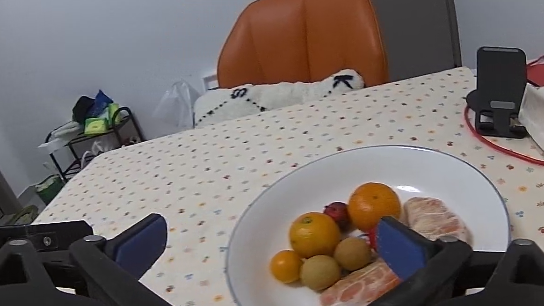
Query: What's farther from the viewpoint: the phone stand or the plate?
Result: The phone stand.
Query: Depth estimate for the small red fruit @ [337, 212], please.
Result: Close to 275 mm.
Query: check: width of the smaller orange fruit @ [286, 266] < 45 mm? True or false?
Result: True.
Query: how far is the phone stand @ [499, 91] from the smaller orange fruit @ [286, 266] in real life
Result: They're about 307 mm apart.
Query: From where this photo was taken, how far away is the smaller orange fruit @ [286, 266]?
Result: The camera is 243 mm from the smaller orange fruit @ [286, 266].
